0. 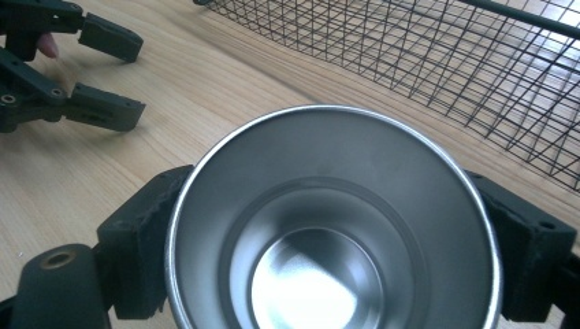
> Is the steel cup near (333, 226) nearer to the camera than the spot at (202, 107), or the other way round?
The steel cup near (333, 226).
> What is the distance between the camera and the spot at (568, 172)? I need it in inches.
Approx. 7 in.
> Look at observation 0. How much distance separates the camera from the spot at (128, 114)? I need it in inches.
Approx. 7 in.
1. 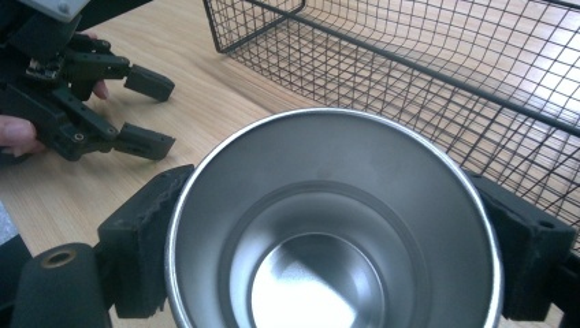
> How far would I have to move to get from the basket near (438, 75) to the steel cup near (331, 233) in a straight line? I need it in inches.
Approx. 5 in.
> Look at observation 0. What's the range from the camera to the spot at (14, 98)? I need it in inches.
Approx. 6 in.
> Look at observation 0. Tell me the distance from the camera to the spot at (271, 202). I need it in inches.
Approx. 4 in.
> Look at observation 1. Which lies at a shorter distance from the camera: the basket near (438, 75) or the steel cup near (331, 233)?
The steel cup.
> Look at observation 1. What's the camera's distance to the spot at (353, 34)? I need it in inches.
Approx. 14 in.
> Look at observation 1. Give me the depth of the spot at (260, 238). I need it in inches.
Approx. 4 in.
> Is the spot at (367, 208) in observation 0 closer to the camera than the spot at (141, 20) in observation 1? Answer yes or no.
Yes.
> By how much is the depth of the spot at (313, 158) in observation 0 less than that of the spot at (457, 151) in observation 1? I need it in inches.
6 in.
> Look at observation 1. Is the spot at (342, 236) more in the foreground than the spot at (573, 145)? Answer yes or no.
Yes.
